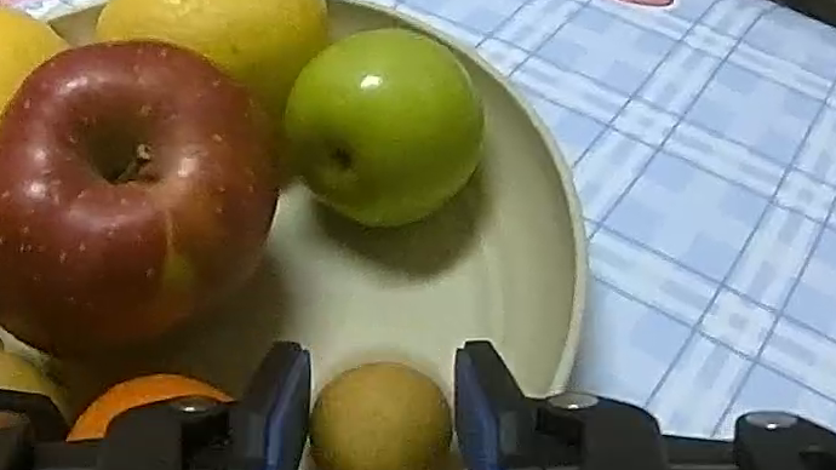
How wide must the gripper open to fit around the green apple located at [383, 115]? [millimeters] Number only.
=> 44
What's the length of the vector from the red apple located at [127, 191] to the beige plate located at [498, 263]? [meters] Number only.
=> 0.088
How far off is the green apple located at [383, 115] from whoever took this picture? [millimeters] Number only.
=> 194
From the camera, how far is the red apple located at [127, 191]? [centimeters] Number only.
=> 16.0
